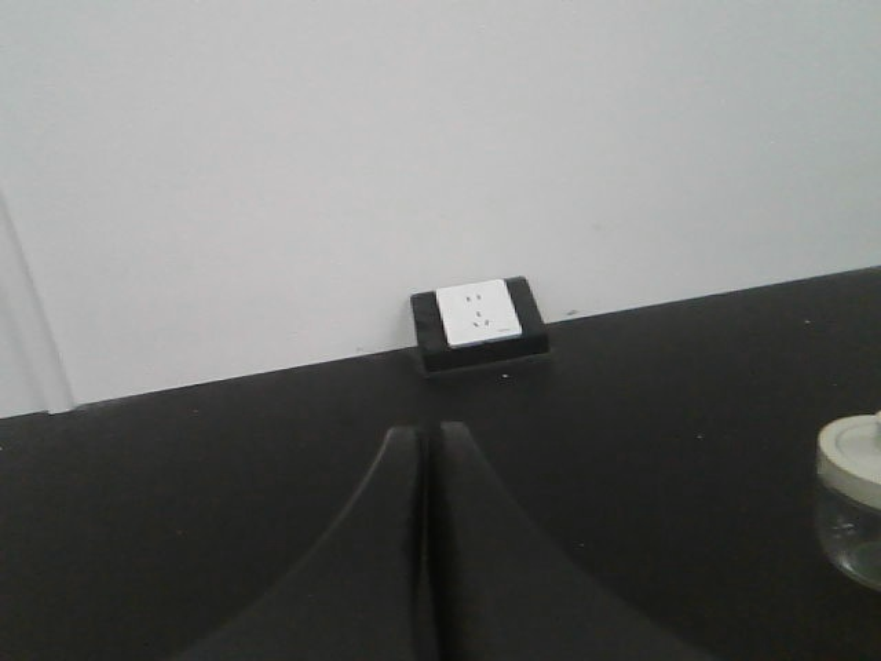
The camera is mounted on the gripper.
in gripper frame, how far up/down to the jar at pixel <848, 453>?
down by 15.3 cm
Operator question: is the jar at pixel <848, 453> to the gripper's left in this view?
no
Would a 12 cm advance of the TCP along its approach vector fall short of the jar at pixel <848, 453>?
yes
